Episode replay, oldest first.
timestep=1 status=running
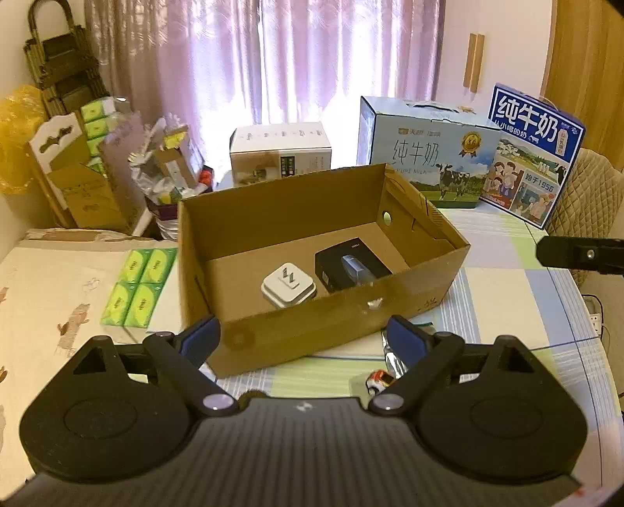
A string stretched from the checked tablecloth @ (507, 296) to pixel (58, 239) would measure 148.1 centimetres.
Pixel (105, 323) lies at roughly 55.6 centimetres from the camera.
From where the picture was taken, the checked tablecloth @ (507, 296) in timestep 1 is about 39.9 centimetres away.
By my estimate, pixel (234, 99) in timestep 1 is 129.8 centimetres from the camera.
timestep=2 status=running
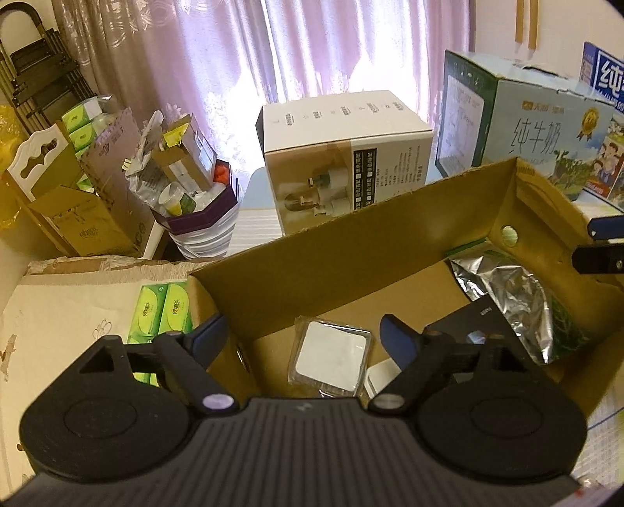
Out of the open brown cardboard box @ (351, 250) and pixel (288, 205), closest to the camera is the open brown cardboard box @ (351, 250).
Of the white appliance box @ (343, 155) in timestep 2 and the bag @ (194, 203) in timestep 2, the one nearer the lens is the white appliance box.
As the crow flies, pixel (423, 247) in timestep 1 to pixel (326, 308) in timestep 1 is 20.8 centimetres.
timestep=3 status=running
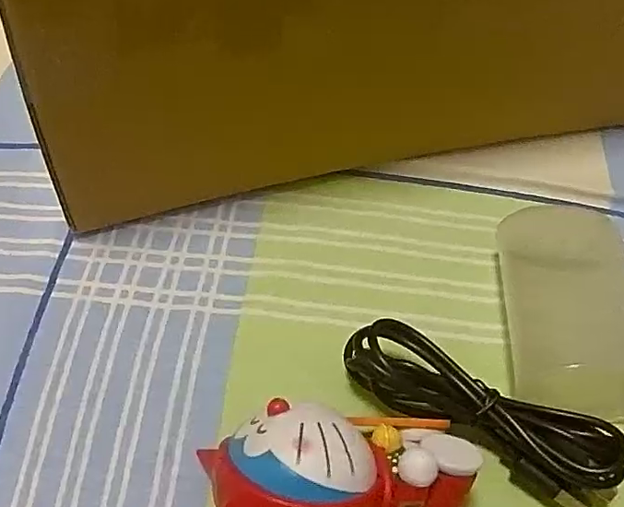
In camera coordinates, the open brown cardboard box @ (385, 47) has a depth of 22.1 centimetres.
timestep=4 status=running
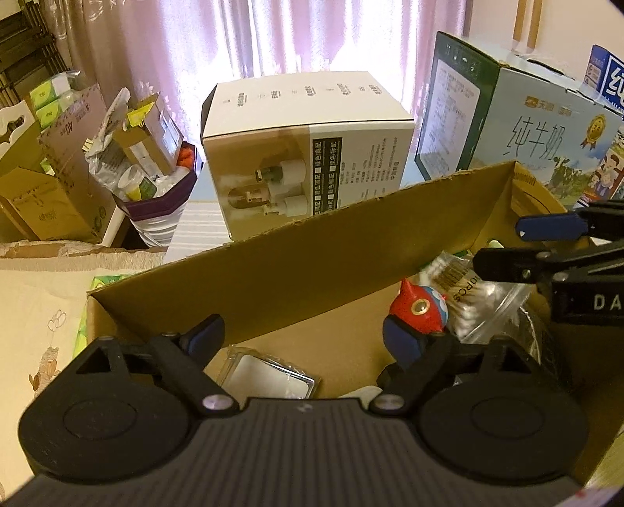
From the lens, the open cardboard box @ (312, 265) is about 18.7 centimetres away.
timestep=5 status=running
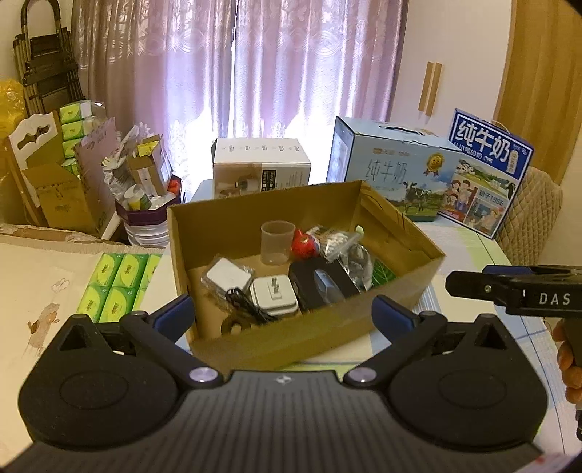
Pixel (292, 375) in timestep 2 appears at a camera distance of 21.2 centimetres.
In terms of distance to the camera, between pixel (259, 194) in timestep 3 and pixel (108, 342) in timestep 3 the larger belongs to pixel (259, 194) in timestep 3.
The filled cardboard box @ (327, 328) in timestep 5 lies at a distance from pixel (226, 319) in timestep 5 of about 14.5 centimetres.
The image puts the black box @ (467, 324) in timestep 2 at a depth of 21.5 centimetres.
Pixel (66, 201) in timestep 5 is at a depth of 76.6 centimetres.
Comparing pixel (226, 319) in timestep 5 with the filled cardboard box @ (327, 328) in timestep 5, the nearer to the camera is the filled cardboard box @ (327, 328) in timestep 5.
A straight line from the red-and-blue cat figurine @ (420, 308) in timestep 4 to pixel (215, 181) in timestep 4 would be 19.0 centimetres long.
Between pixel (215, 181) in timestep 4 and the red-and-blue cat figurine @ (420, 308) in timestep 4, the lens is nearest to the red-and-blue cat figurine @ (420, 308) in timestep 4.
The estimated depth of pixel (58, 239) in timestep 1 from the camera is 90.8 centimetres.
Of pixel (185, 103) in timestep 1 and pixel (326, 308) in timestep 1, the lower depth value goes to pixel (326, 308) in timestep 1.
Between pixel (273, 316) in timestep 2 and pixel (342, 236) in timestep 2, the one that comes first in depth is pixel (342, 236) in timestep 2.
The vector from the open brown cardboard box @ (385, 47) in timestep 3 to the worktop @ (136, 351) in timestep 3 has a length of 12.9 centimetres.
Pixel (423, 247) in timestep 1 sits 40.4 centimetres from the camera.
